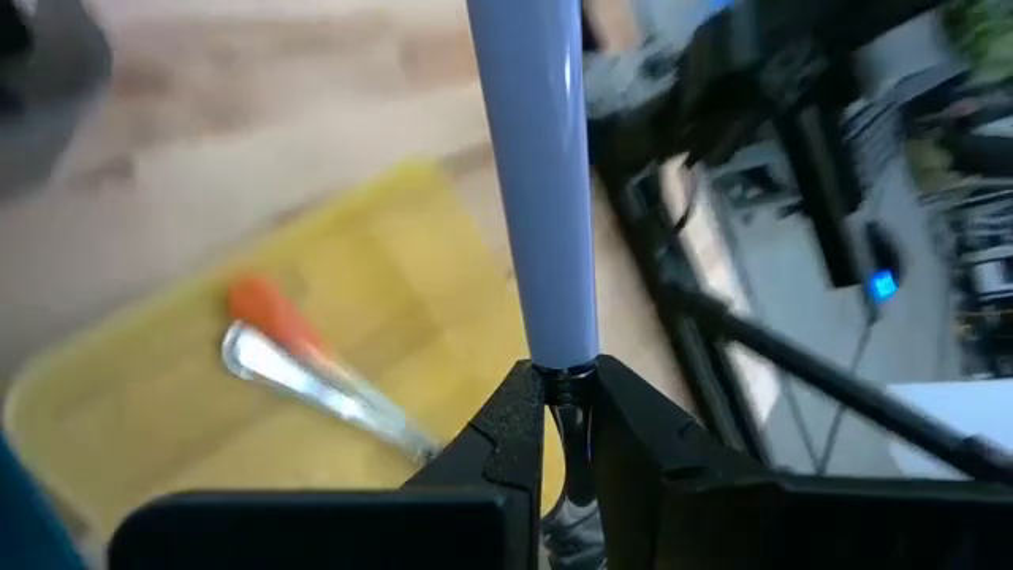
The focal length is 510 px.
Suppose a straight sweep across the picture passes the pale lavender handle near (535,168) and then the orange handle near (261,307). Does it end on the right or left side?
left
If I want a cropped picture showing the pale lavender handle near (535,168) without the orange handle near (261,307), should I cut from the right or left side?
left
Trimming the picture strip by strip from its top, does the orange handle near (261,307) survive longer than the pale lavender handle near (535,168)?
yes
